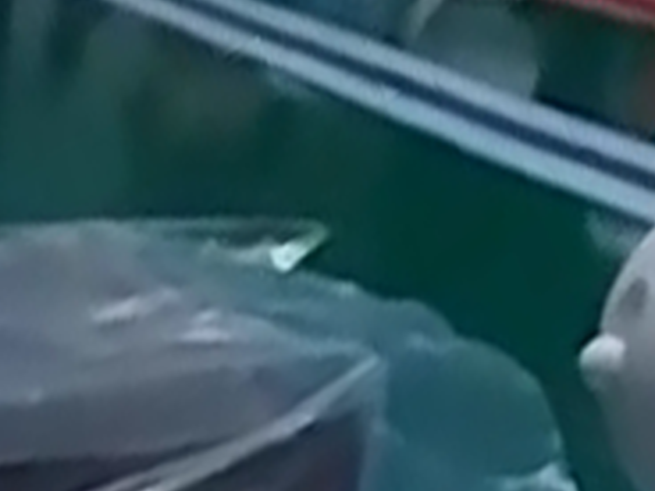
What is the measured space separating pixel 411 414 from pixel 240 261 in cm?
8.0

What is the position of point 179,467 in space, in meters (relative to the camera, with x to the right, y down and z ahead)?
(-0.031, 0.047, 0.480)

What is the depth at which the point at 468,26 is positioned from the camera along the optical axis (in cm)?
186.5

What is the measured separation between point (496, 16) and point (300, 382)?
139.2 cm

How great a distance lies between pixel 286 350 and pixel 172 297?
0.071 m

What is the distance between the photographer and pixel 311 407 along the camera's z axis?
0.505 m

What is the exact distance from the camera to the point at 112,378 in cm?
48.8

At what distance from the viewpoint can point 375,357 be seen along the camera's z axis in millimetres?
520

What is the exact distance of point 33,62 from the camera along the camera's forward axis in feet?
9.730

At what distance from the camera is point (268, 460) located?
0.495 meters

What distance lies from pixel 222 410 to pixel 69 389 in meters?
0.033

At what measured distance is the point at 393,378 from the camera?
521 mm

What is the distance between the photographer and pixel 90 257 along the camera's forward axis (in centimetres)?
59.4

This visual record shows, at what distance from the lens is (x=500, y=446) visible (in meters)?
0.542

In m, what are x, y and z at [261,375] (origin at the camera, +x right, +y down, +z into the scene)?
(-0.014, 0.028, 0.496)

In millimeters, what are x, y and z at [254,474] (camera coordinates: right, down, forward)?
(-16, 49, 491)
